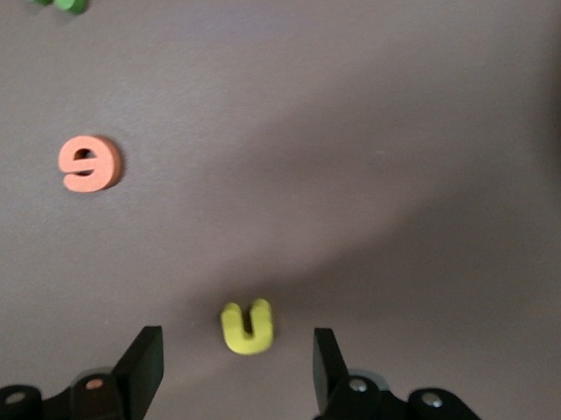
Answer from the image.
Next, the distance between the orange round letter @ column 90, row 162 and the spot at pixel column 527, row 197.
A. 0.112 metres
B. 0.204 metres

B

Along the viewing direction, how far away is the orange round letter @ column 90, row 162?
A. 0.115 metres
B. 0.176 metres

B

If I'm looking through this camera, how far away is the spot at pixel column 448, row 272?
A. 1.143 metres
B. 0.632 metres
C. 0.349 metres
D. 0.193 metres

D

What's farther from the viewpoint: the spot at pixel column 450, row 360 or the spot at pixel column 77, row 68?
A. the spot at pixel column 77, row 68
B. the spot at pixel column 450, row 360

B

How far is the spot at pixel column 448, row 272 to the spot at pixel column 552, row 240?
A. 0.051 metres
B. 0.085 metres
C. 0.018 metres
D. 0.031 metres

A

Camera distance of the spot at pixel column 527, row 197?
A. 0.187 metres
B. 0.355 metres

A

How far apart are the spot at pixel column 352, row 101 and the spot at pixel column 77, row 68 in real space, point to point?
A. 0.127 metres
B. 0.257 metres
C. 1.049 metres
D. 0.519 metres

A

